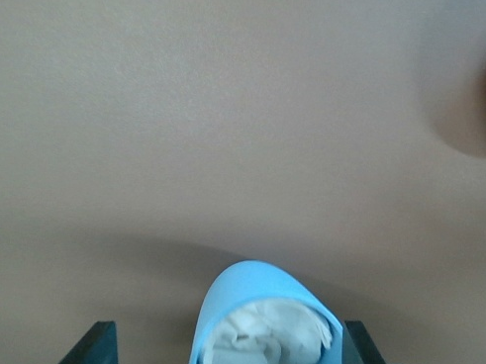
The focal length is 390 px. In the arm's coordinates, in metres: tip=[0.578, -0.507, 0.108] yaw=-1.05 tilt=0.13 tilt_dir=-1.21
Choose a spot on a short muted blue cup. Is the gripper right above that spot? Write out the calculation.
Short muted blue cup: pixel (249, 281)
Where the gripper would land: (227, 306)
Error right in the picture ≈ 0.015 m
Error up in the picture ≈ 0.000 m
Picture right, in the arm's axes = (cos(yaw), sin(yaw)) = (cos(-1.05), sin(-1.05)) = (0.498, -0.867)
Picture up, in the arm's axes = (-sin(yaw), cos(yaw)) = (0.867, 0.498)
Move = error right × picture right + error up × picture up = 0.015 × (0.498, -0.867) + 0.000 × (0.867, 0.498) = (0.007, -0.013) m
Goal = tip + move = (0.578, -0.507) + (0.007, -0.013) = (0.585, -0.520) m
Distance to move = √(0.007² + (-0.013)²) = 0.015 m
Lined up (within 0.02 m)? 0.015 < 0.02, so yes
